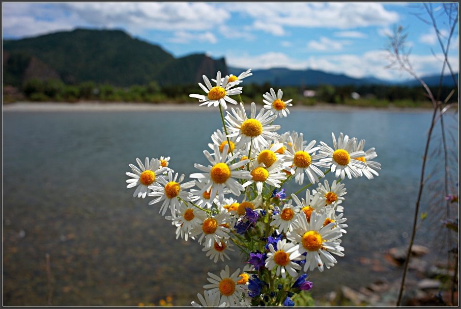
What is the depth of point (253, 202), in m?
0.27
